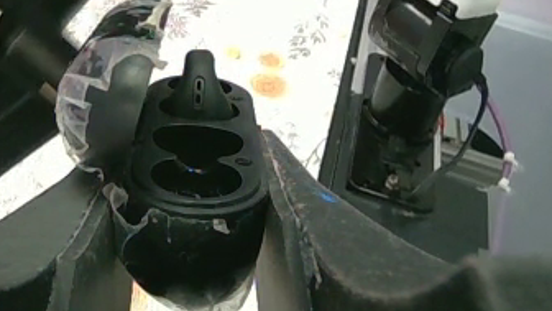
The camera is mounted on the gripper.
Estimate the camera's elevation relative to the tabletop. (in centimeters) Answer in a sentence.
The camera is at 37.5 cm.
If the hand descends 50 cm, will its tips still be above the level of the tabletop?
nope
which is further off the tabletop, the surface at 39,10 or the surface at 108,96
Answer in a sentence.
The surface at 108,96 is higher.
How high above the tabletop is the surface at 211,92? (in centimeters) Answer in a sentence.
Its height is 29.2 cm.
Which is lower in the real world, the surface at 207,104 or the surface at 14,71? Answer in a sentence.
It's the surface at 14,71.
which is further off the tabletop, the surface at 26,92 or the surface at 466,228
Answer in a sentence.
The surface at 26,92 is higher.
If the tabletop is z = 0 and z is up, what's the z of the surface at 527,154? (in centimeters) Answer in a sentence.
It's 0.0 cm up.
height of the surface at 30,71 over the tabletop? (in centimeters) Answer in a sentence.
It's 21.4 cm up.
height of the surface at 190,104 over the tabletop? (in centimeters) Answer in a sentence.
Its height is 29.1 cm.
